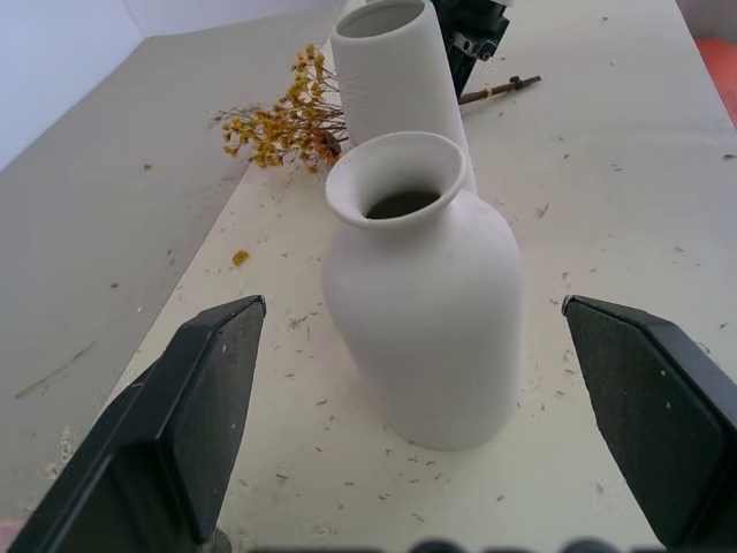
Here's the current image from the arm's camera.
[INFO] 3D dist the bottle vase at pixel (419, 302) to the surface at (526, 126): 0.29 m
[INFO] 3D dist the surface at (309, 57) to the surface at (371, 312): 0.28 m
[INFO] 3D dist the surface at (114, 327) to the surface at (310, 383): 0.17 m
